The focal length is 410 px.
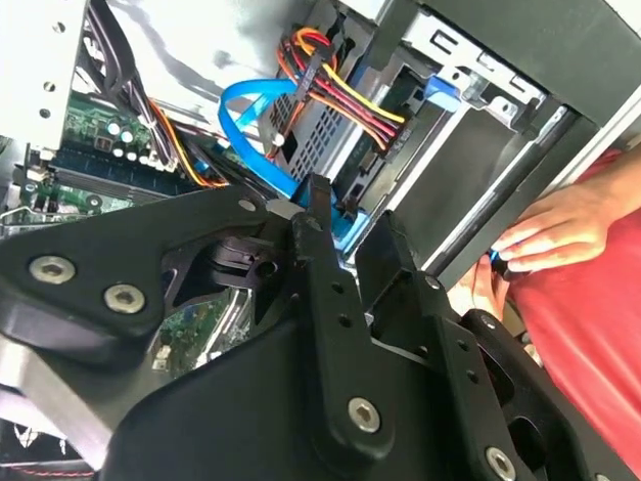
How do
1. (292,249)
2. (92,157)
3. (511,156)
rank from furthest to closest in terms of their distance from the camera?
(92,157)
(511,156)
(292,249)

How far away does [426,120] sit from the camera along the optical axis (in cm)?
19.4

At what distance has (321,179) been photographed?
0.157m

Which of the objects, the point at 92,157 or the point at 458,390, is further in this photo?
the point at 92,157

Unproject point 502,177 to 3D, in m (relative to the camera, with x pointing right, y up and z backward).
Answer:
(0.096, 0.033, -0.213)

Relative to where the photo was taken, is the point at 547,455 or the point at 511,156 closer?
the point at 547,455

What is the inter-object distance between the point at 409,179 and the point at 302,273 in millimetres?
132

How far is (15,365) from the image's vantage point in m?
0.067

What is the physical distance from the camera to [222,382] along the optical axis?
6.8cm

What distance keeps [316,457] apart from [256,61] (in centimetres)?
30.0

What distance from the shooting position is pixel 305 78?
0.568 ft

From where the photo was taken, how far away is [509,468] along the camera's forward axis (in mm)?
68

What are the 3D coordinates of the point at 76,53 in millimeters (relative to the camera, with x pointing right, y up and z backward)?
(-80, 61, -130)

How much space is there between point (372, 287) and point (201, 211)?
0.213 ft

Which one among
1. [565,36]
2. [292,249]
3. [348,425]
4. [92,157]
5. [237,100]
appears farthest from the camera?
[237,100]

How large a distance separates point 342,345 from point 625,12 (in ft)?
0.613

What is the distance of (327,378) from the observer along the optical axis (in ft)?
0.224

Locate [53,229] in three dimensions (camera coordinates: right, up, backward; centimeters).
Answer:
(-5.0, 0.2, -7.5)

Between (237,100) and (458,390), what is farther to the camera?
(237,100)

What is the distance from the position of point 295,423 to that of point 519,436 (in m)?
0.061

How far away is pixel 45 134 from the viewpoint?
5.66 inches

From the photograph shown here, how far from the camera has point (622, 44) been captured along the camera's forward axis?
0.171m

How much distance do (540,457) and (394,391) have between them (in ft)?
0.128
